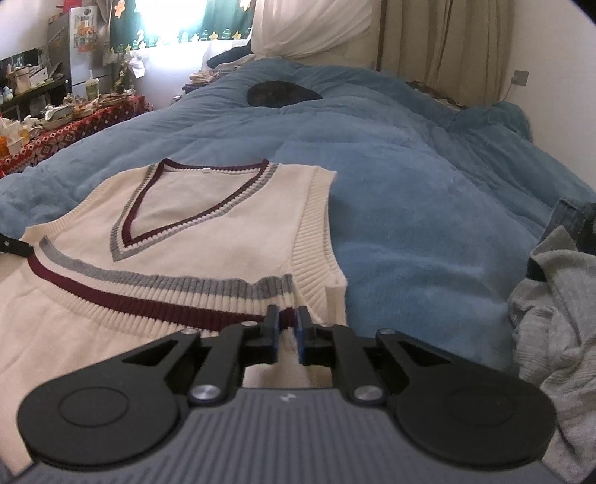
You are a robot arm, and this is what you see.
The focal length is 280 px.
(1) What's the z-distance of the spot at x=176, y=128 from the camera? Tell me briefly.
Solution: Around 60.1 cm.
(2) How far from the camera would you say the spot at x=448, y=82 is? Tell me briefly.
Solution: That's 120.5 cm.
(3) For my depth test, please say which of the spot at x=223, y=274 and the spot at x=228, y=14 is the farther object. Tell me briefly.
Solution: Farther: the spot at x=228, y=14
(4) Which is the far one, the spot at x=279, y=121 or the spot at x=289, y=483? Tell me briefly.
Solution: That's the spot at x=279, y=121.
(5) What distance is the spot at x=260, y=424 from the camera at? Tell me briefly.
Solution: Depth: 4.7 cm.
